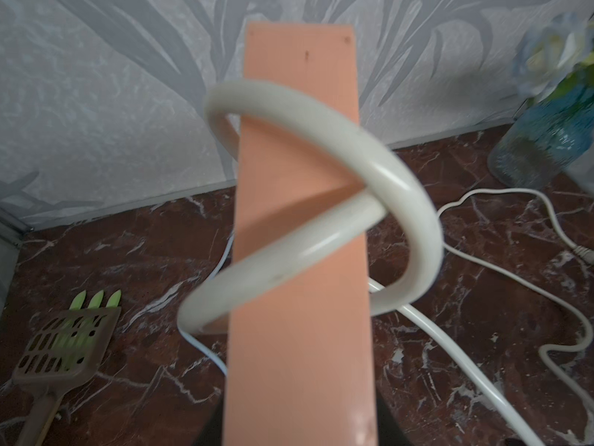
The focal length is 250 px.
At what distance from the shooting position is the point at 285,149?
62mm

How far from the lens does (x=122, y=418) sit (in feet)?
1.054

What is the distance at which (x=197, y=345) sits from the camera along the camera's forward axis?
0.363 m

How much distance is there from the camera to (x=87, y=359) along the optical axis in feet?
1.049

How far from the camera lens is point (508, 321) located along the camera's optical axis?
0.393 metres

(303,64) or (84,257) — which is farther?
(84,257)

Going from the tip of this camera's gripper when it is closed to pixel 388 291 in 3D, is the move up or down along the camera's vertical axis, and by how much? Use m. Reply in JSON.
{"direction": "up", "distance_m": 0.028}

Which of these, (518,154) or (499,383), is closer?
(499,383)

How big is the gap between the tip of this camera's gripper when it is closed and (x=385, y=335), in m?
0.331

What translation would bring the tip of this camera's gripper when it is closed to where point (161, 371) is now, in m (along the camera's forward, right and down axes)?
(0.252, -0.188, 0.141)

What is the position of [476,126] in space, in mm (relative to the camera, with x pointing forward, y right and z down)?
(644, 472, -238)

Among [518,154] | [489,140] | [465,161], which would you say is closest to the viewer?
[518,154]

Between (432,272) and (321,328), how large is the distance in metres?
0.036

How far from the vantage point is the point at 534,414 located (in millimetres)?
331

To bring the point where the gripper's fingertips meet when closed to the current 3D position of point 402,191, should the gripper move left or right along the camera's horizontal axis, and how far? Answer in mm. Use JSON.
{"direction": "right", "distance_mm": 20}

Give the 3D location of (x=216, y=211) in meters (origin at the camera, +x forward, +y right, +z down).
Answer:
(0.485, -0.154, -0.021)

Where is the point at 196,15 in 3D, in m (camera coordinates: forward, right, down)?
(0.324, -0.129, -0.251)

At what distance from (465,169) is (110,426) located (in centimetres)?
75.1

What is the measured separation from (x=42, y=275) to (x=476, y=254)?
744 mm

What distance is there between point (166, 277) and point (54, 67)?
0.298m

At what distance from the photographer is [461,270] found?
0.434 metres

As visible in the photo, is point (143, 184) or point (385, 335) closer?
point (385, 335)

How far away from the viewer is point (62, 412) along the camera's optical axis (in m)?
0.323

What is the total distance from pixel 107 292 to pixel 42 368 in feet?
0.367

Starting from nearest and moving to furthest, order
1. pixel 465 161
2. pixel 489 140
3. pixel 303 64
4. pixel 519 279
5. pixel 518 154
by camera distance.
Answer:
pixel 303 64 → pixel 519 279 → pixel 518 154 → pixel 465 161 → pixel 489 140

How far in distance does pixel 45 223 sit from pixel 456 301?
0.734 metres

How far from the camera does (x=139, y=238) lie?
1.485ft
